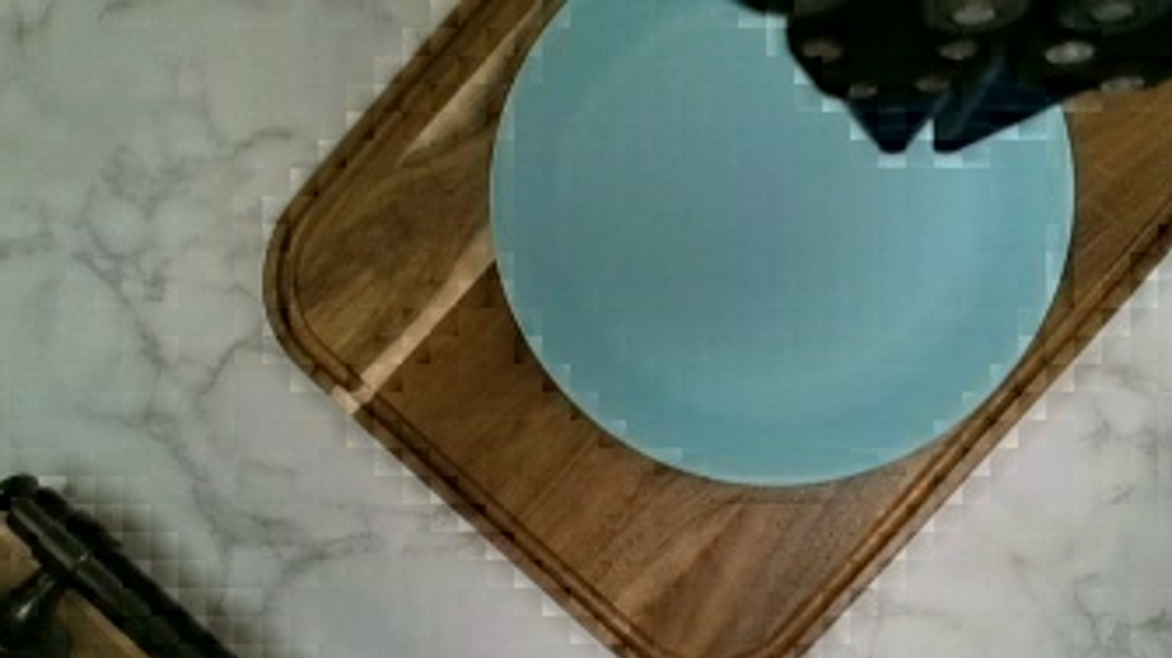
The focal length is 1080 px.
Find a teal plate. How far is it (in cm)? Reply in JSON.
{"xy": [781, 288], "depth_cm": 47.9}
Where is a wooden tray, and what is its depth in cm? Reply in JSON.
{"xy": [708, 572], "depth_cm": 48.8}
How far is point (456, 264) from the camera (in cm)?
50.3
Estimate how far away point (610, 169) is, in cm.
48.4
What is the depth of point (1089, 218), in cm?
48.0
